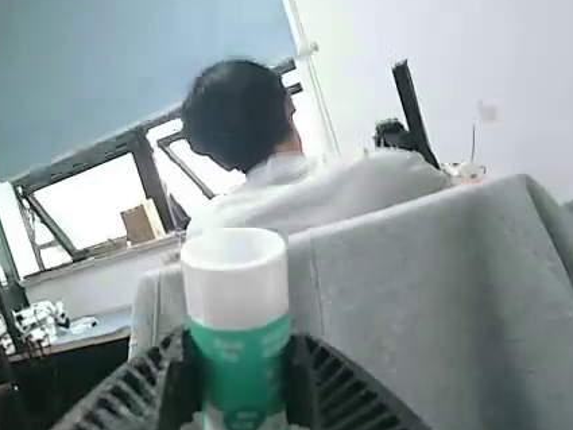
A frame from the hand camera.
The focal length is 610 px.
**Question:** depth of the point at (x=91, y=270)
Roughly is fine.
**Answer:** about 275 centimetres

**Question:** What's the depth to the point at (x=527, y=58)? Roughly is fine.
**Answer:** about 186 centimetres

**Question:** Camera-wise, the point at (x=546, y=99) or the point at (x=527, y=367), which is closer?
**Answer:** the point at (x=527, y=367)

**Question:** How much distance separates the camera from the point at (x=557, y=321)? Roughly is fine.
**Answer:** about 52 centimetres

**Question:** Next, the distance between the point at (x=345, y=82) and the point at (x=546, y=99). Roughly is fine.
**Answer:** about 66 centimetres

